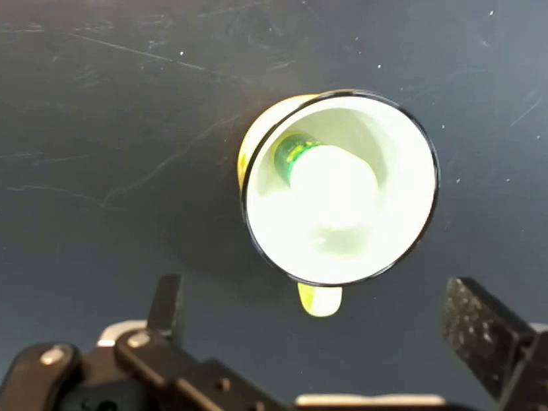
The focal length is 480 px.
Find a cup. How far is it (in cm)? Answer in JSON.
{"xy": [348, 121], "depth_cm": 24.8}
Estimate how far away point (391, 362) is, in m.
0.368
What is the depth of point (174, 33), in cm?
28.3
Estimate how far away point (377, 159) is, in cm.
25.1
